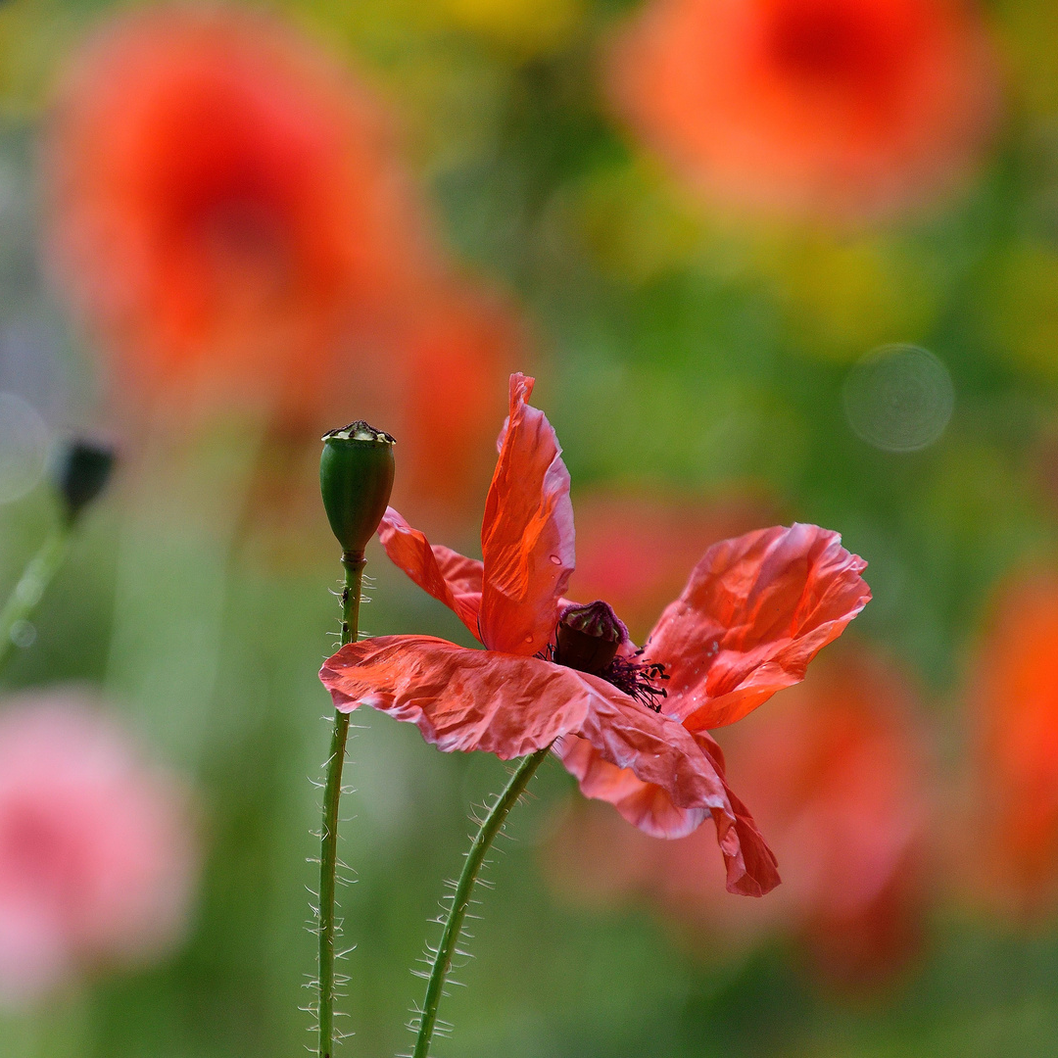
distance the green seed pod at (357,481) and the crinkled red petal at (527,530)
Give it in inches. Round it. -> 1 inch
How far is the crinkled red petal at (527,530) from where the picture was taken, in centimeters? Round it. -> 25 centimeters
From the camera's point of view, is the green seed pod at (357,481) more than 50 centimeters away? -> no
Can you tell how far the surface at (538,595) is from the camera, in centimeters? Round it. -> 25 centimeters
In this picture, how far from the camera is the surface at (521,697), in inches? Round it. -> 9 inches
